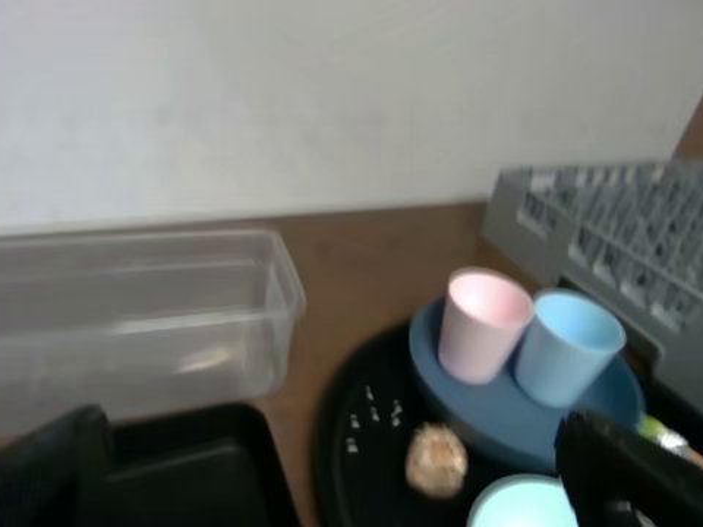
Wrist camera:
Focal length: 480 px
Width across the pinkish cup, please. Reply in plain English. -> I'd put it at 6.5 centimetres.
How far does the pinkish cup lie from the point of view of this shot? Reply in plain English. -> The camera is 44.8 centimetres from the pinkish cup.
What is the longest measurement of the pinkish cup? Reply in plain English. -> 10.5 centimetres end to end.
